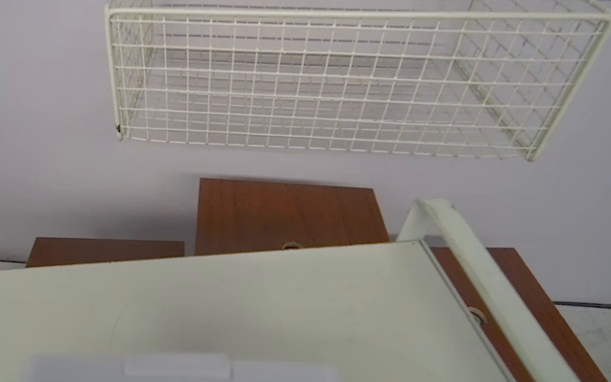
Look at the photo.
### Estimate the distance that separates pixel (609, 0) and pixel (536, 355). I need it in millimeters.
About 387 mm.

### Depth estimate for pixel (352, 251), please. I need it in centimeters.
Depth: 20.9 cm.

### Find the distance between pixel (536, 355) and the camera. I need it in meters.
It's about 0.157 m away.

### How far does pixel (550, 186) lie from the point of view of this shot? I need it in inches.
Depth: 22.4 in.

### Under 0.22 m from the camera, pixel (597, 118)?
no

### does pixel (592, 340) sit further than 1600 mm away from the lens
no

